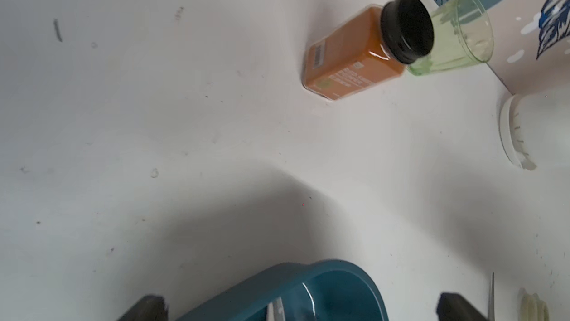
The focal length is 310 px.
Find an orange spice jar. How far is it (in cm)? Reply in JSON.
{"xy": [367, 53], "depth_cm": 21.8}
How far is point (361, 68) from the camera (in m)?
0.230
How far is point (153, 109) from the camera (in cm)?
20.7
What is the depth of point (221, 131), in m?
0.232
